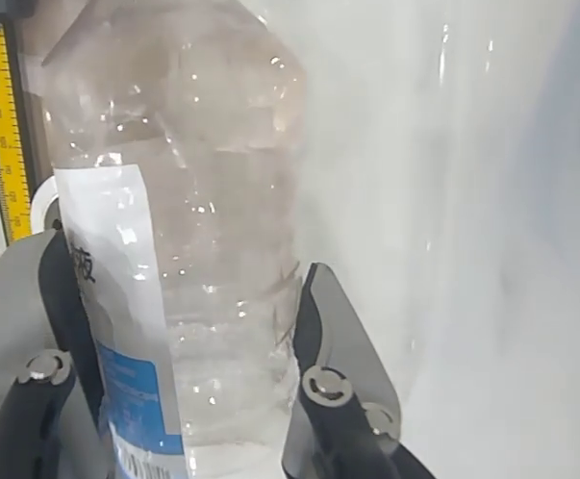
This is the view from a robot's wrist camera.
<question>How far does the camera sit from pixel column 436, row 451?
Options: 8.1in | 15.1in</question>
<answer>8.1in</answer>
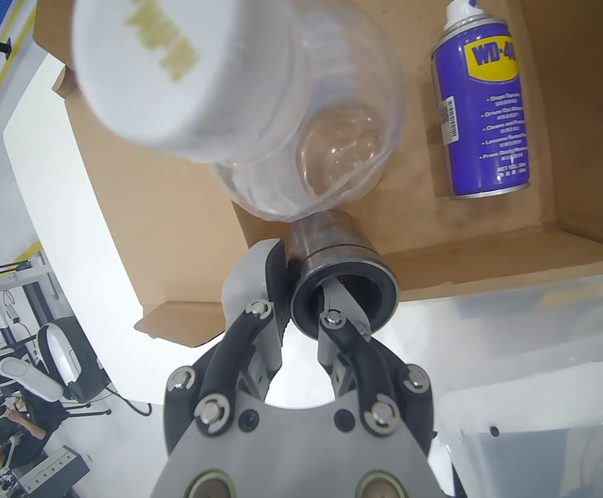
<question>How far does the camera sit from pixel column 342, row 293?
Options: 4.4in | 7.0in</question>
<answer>4.4in</answer>
